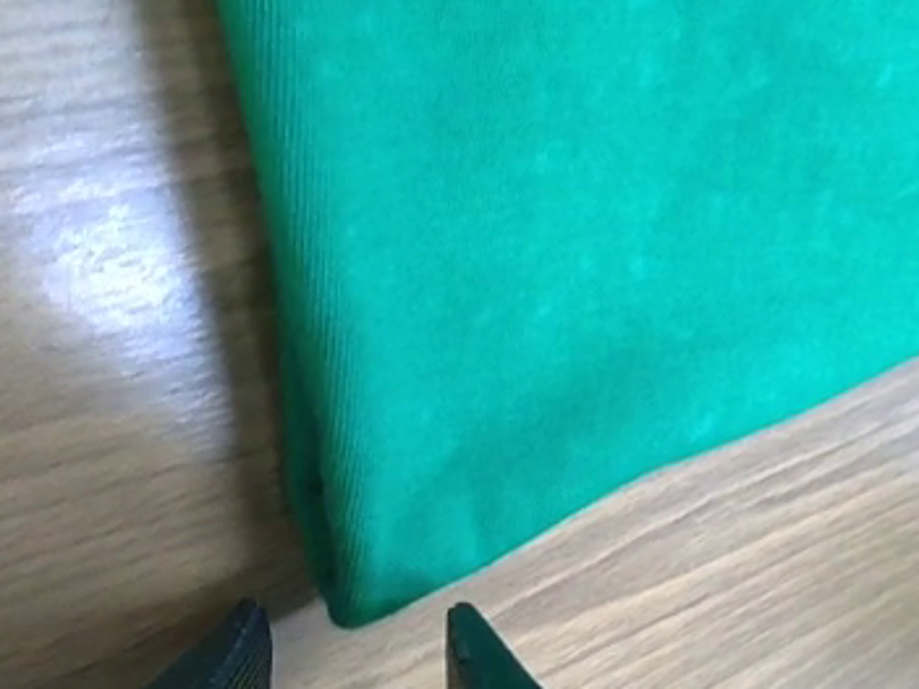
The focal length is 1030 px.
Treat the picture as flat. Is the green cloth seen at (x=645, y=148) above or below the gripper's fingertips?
above

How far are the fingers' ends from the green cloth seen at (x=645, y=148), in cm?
7.8 centimeters

